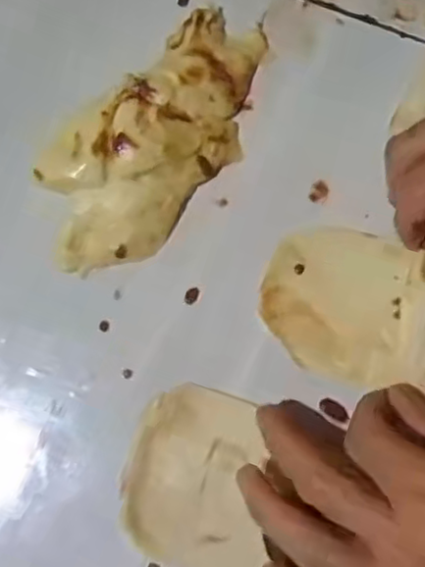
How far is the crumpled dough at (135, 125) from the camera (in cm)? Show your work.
Endpoints: (267, 41), (58, 251)
Real size ≈ 15.9 cm
Size in the image = sqrt((267 - 58)^2 + (251 - 41)^2) = 296 px
Focal length ≈ 660 px
Distance = focal length * real size / size in the image = 660 * 15.9 / 296 = 35.5 cm
